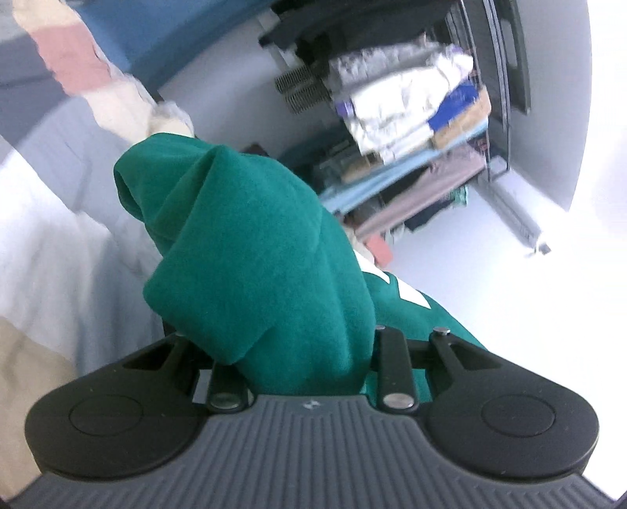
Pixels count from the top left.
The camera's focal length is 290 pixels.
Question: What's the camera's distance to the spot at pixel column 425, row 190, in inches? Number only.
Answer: 68.0

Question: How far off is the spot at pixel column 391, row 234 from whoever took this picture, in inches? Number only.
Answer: 90.6

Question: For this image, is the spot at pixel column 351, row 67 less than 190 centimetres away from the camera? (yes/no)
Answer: Yes

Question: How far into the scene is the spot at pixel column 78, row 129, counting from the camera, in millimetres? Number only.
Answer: 314

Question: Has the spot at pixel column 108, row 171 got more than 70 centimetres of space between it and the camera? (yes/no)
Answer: No

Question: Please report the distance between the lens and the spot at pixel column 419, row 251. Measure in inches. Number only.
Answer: 91.8

